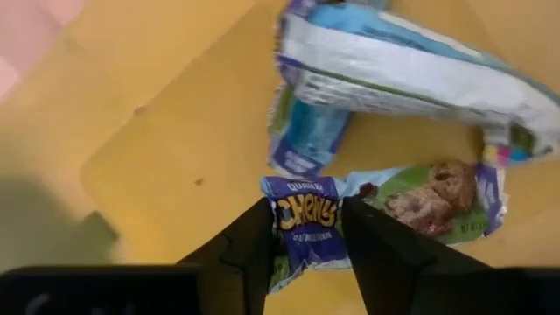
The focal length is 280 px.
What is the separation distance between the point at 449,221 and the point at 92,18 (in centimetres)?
22.0

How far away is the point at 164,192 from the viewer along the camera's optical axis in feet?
0.587

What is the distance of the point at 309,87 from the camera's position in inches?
4.24

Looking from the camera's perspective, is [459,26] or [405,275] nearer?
[405,275]

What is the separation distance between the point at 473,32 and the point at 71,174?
0.248m

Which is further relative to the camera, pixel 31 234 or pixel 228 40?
pixel 31 234

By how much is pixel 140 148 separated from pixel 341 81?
0.430 feet

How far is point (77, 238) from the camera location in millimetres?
201

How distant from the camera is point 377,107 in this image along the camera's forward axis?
112 mm

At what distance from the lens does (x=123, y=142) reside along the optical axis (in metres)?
0.175

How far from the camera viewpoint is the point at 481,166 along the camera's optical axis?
0.133 metres

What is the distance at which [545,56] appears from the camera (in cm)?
12.7

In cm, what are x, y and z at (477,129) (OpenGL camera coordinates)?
(9.4, 1.5, -13.6)

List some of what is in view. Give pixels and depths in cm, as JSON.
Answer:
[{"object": "blue-wrapped granola bar", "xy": [308, 222], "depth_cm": 9.8}]

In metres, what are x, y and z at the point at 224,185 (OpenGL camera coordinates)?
(-0.034, -0.016, -0.170)

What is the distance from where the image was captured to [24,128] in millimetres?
187

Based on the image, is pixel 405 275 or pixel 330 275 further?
pixel 330 275

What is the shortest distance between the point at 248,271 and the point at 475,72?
4.02 inches
